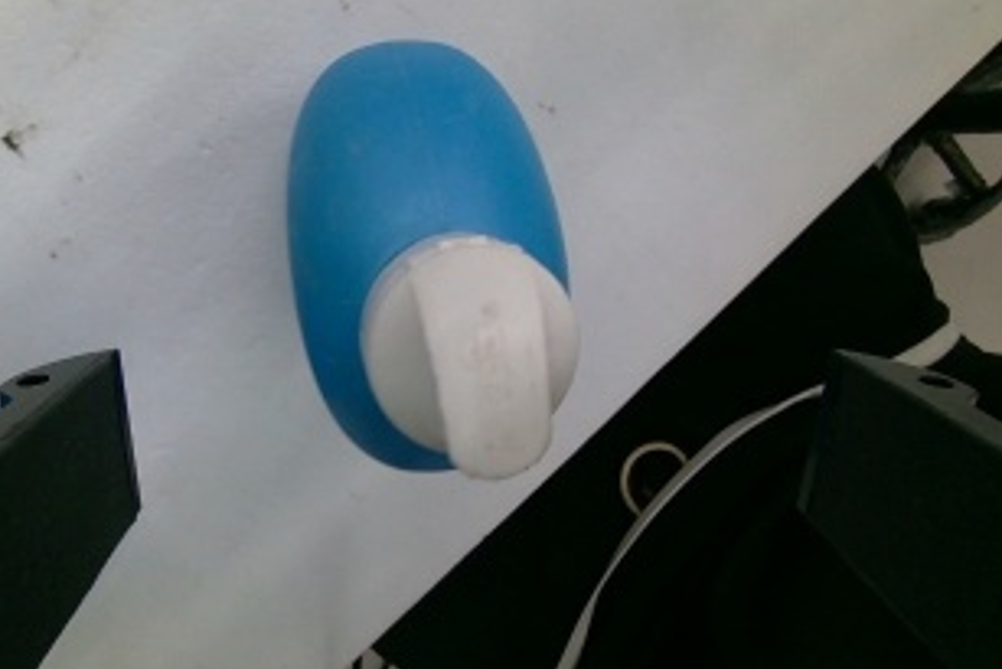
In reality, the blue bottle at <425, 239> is 48 millimetres wide.
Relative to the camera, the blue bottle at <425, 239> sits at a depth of 114 millimetres.
